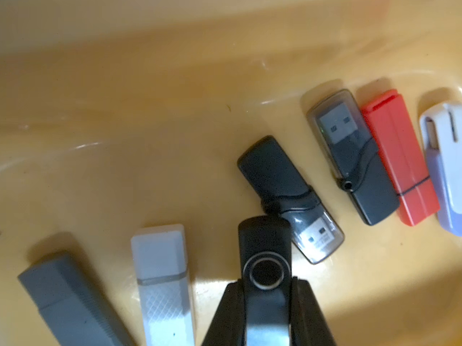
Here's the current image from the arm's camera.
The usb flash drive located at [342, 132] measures 2.0cm across.
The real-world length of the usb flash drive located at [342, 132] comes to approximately 5.5cm.
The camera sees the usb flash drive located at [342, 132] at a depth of 9.6cm.
